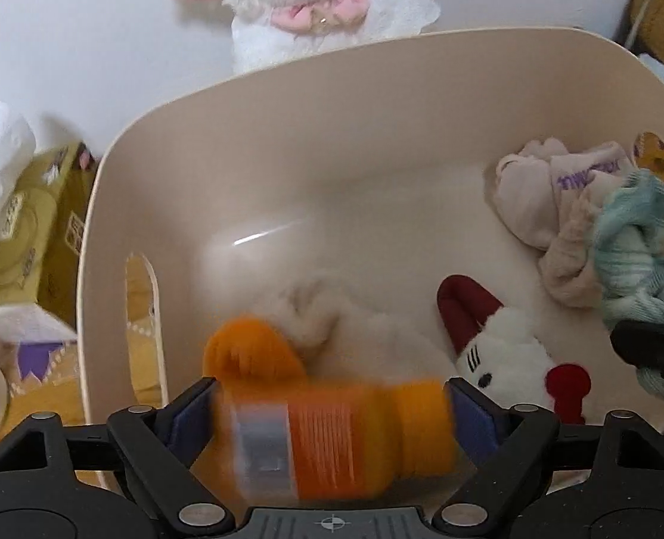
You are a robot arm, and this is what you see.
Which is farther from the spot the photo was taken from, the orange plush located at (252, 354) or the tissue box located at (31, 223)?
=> My answer is the tissue box.
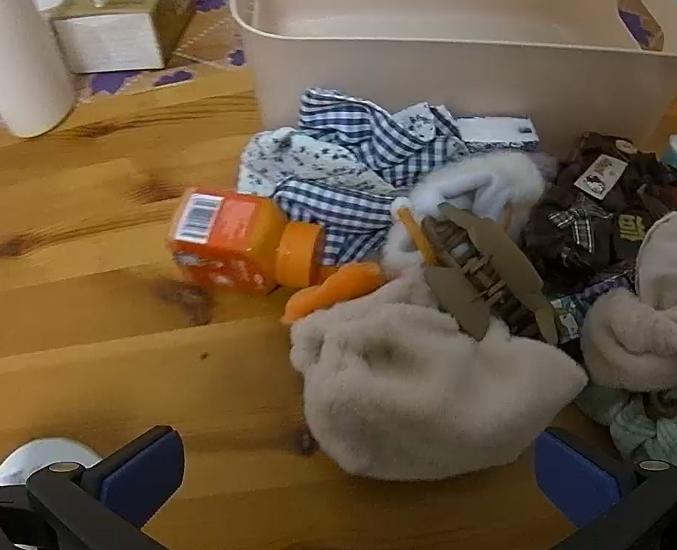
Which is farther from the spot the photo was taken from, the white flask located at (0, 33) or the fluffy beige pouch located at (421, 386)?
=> My answer is the white flask.
